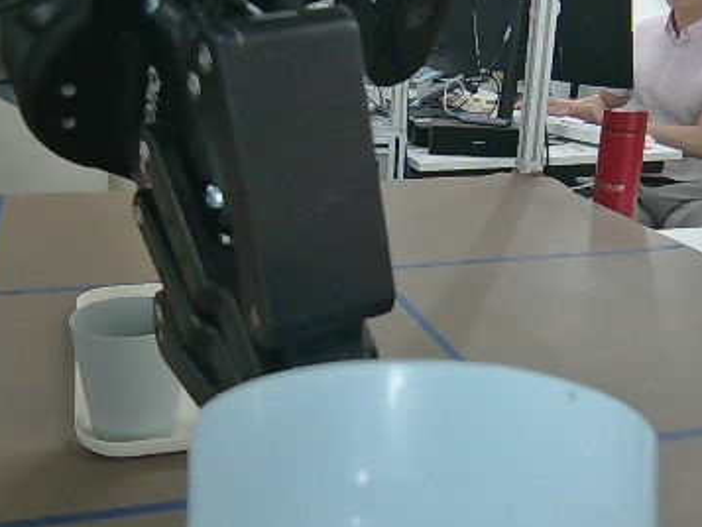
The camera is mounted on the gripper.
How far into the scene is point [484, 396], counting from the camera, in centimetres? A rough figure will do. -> Around 14 cm.
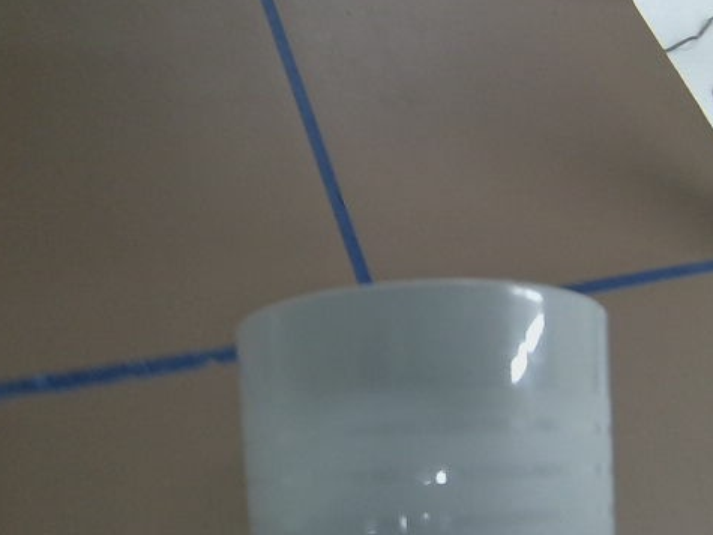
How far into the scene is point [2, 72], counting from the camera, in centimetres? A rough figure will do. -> Around 41 cm.
